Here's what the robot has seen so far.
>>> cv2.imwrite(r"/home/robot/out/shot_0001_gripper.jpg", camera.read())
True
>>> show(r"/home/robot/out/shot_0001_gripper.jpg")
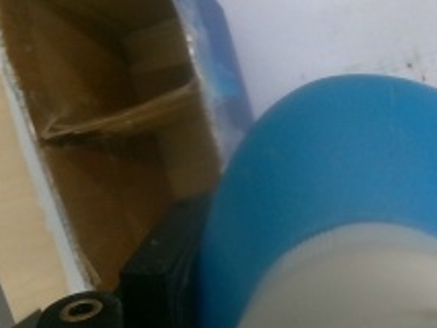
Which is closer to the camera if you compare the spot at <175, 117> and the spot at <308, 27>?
The spot at <175, 117>, by the look of it.
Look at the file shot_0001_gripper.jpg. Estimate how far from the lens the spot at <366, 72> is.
Looks like 38.6 centimeters.
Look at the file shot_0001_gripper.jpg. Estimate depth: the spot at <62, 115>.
The depth is 29.4 centimeters.
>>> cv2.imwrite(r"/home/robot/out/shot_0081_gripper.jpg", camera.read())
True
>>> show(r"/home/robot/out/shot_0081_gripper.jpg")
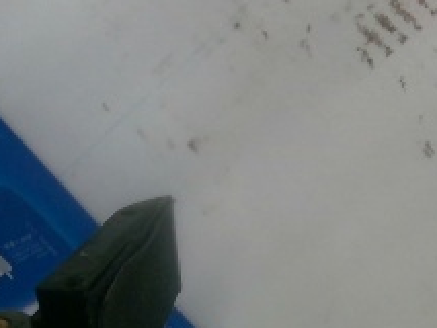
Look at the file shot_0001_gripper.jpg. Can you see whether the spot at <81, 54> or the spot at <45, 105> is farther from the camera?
I'd go with the spot at <81, 54>.
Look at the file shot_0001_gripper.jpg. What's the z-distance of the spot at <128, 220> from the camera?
Roughly 33.5 centimeters.
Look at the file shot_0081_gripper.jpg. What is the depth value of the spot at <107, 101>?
Roughly 28.8 centimeters from the viewpoint.
